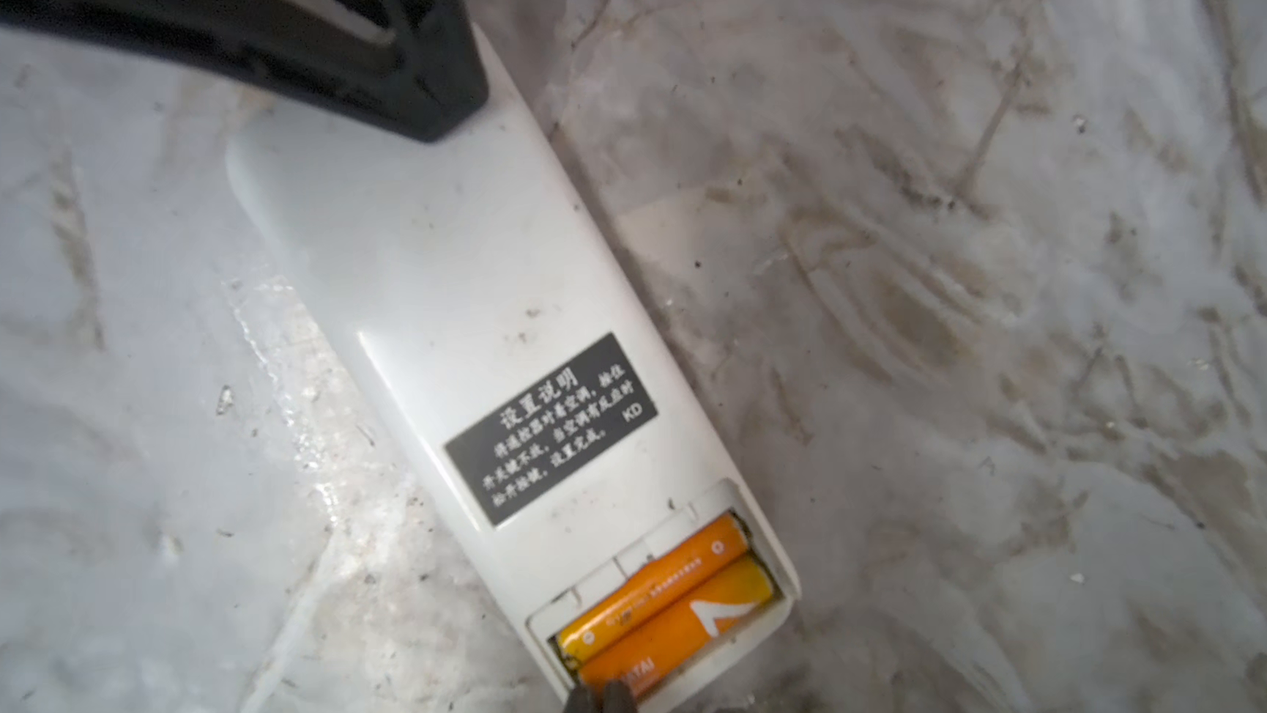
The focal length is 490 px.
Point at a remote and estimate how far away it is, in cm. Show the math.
Pixel: (441, 297)
Edge pixels: (406, 450), (639, 302)
Apparent size = sqrt((639 - 406)^2 + (450 - 302)^2) = 276 px
Physical size: about 5.0 cm
Depth = focal length * physical size / apparent size = 490 * 5.0 / 276 = 8.9 cm
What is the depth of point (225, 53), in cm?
6.4
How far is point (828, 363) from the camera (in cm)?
11.5
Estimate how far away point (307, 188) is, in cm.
8.6
